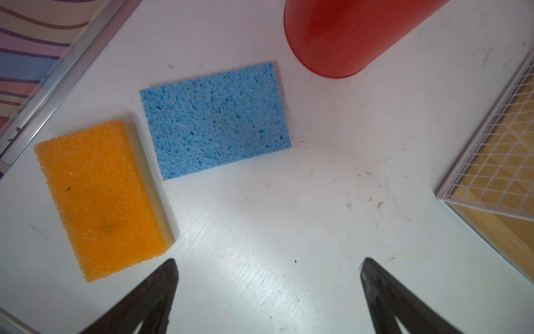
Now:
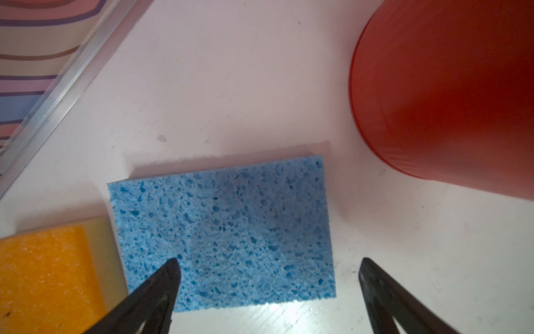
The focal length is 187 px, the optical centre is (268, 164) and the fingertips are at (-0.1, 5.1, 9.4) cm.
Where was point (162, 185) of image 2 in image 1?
[176, 87]
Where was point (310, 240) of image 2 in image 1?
[272, 112]
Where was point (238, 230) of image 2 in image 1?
[228, 111]
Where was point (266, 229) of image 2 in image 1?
[245, 109]
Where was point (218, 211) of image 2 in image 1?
[214, 100]
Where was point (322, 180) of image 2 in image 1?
[274, 75]
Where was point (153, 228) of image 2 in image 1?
[172, 116]
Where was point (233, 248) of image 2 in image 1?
[226, 123]
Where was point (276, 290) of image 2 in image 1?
[256, 147]
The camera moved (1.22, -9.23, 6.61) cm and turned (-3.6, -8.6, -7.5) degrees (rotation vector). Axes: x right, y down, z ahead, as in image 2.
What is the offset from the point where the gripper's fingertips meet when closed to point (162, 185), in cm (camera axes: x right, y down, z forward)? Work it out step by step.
In image 1: (176, 87)
Lens distortion: small
With the camera's turn undone = (176, 87) rotated by (3.6, 8.6, 7.5) degrees = (218, 68)
Shift in y = 68 − 185 = -117 px
Pixels from centre = 68 − 164 = -96 px
Depth = (focal length × move down − pixels from centre × move ahead) / shift = (187 × (-9.23) − (-96) × 6.61) / (-117) = (-1726.01 − (-634.56)) / (-117) = -1091.45 / (-117) = 9.3 cm
Right of the camera = (x − centre x) × depth / focal length = (162 − 268) × 9.3 / 187 = -5.3 cm
Down from the camera = (y − centre y) × depth / focal length = (185 − 164) × 9.3 / 187 = 1.0 cm
Offset = (right, down, depth) − fingertips = (-5.3, 1.0, 9.3) − (-0.1, 5.1, 9.4) = (-5.2, -4.1, -0.1) cm
Between the fingers? no
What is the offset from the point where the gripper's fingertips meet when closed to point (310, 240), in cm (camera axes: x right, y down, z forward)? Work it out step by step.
In image 1: (272, 112)
Lens distortion: small, but non-square pixels can throw off triangulation
Depth by eye ≈ 10.3 cm
Right of the camera ≈ 2.3 cm
Down from the camera ≈ 3.9 cm
Offset = (right, down, depth) − fingertips = (2.3, 3.9, 10.3) − (-0.1, 5.1, 9.4) = (2.4, -1.2, 0.9) cm
Between the fingers? maybe
